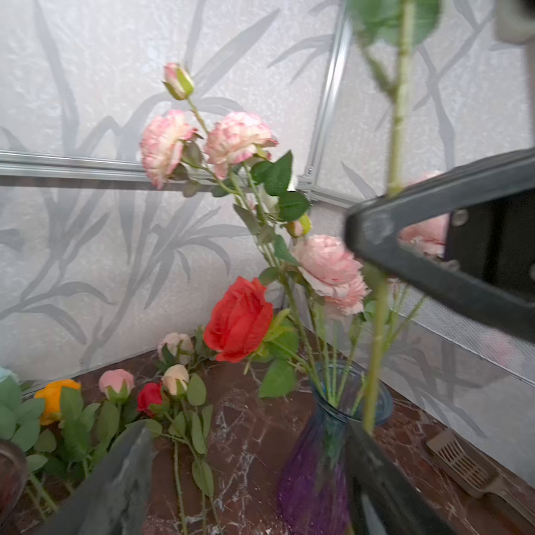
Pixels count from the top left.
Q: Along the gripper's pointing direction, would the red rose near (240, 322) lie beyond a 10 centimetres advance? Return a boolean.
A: true
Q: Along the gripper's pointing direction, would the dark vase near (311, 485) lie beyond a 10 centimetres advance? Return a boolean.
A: true
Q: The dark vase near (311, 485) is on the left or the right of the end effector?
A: right
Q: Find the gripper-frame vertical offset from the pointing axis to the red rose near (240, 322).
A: 7.3 centimetres down
